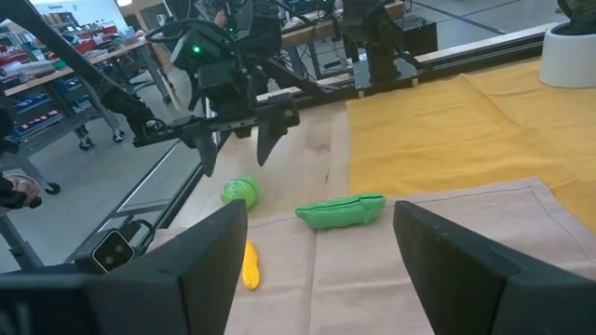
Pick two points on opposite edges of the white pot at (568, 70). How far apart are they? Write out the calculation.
True span ~ 7.2 cm
Edges: (568, 35), (568, 87)
Span in the image = 87 - 35 = 52 px
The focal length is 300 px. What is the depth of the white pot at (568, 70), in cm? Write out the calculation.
Distance from the camera = focal length * true span / span in the image = 300 * 7.2 / 52 = 41.5 cm
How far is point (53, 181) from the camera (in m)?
3.289
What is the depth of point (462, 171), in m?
0.348
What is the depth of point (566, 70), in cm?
42.6
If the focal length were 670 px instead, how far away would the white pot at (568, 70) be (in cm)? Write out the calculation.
Distance from the camera = focal length * true span / span in the image = 670 * 7.2 / 52 = 92.8 cm
